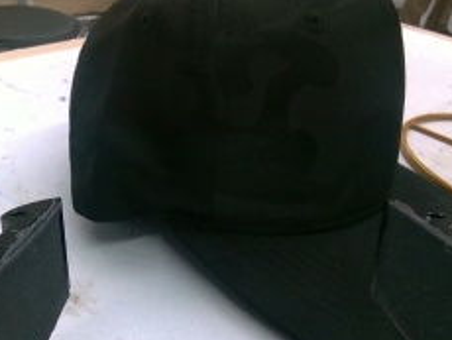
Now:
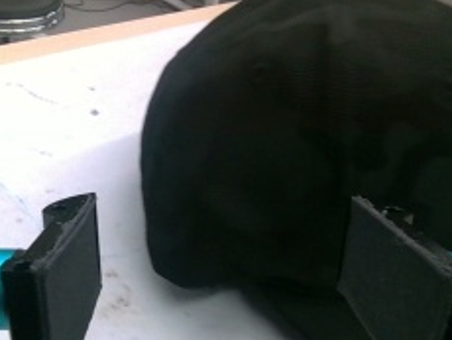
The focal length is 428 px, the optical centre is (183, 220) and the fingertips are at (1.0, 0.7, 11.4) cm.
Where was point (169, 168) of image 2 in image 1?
[81, 114]
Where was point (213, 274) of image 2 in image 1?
[122, 209]
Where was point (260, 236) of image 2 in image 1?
[154, 169]
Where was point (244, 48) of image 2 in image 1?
[138, 3]
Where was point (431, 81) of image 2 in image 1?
[291, 14]
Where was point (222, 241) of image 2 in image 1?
[124, 176]
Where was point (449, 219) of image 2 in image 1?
[332, 151]
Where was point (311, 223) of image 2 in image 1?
[198, 154]
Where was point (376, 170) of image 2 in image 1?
[243, 94]
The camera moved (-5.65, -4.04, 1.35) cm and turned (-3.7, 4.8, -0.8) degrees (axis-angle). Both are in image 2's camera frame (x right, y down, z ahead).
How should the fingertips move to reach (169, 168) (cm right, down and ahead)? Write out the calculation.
Match in image 1: (81, 114)
Lens distortion: small
Corrected for the turn = (81, 114) rotated by (3.7, -4.8, 0.8) degrees = (42, 79)
Parallax in x = 42 − 169 = -127 px
Pixels from centre = 42 − 183 = -141 px
Depth = (focal length × move right − pixels from centre × move ahead) / parallax = (428 × (-5.65) − (-141) × 1.35) / (-127) = (-2418.2 − (-190.35)) / (-127) = -2227.85 / (-127) = 17.5 cm
Right of the camera = (x − centre x) × depth / focal length = (169 − 183) × 17.5 / 428 = -0.6 cm
Down from the camera = (y − centre y) × depth / focal length = (168 − 220) × 17.5 / 428 = -2.1 cm
From the fingertips = (right, down, depth) − fingertips = (-0.6, -2.1, 17.5) − (1.0, 0.7, 11.4) = (-1.6, -2.8, 6.1) cm
Is that point where the fingertips would close? no
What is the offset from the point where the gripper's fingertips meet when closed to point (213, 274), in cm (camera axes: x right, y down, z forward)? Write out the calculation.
Match in image 1: (122, 209)
Lens distortion: small
Corrected for the turn = (122, 209) rotated by (3.7, -4.8, 0.8) degrees = (85, 180)
Parallax in x = 85 − 213 = -128 px
Pixels from centre = 85 − 183 = -98 px
Depth = (focal length × move right − pixels from centre × move ahead) / parallax = (428 × (-5.65) − (-98) × 1.35) / (-128) = (-2418.2 − (-132.3)) / (-128) = -2285.9 / (-128) = 17.9 cm
Right of the camera = (x − centre x) × depth / focal length = (213 − 183) × 17.9 / 428 = 1.3 cm
Down from the camera = (y − centre y) × depth / focal length = (274 − 220) × 17.9 / 428 = 2.3 cm
From the fingertips = (right, down, depth) − fingertips = (1.3, 2.3, 17.9) − (1.0, 0.7, 11.4) = (0.3, 1.6, 6.5) cm
Is that point where the fingertips would close? no
